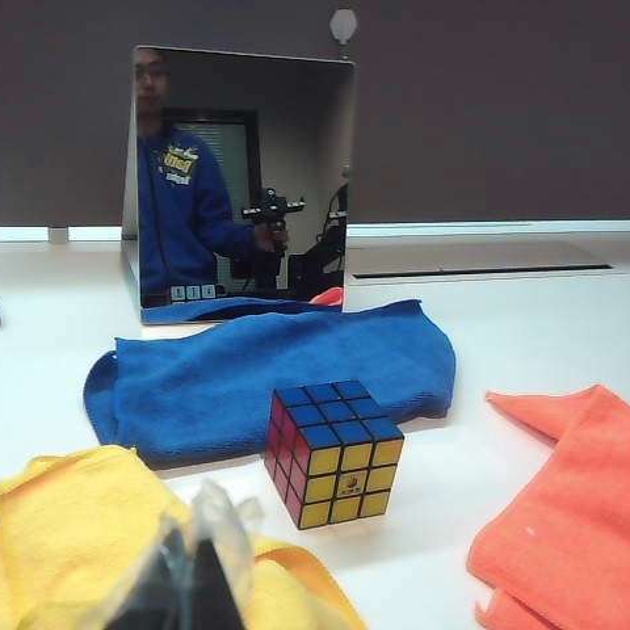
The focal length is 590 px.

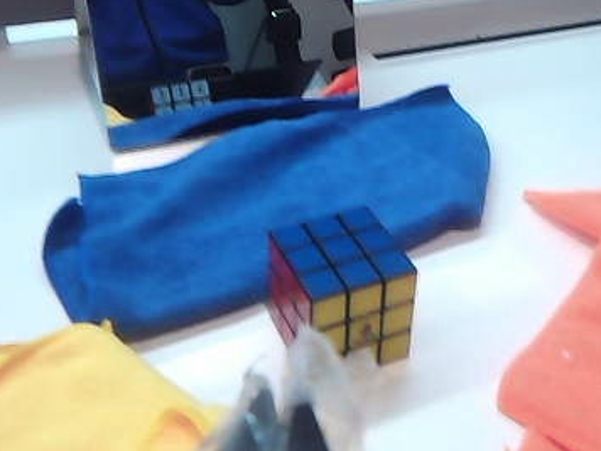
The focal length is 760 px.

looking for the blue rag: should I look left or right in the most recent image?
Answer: left
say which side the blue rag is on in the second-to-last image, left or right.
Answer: left
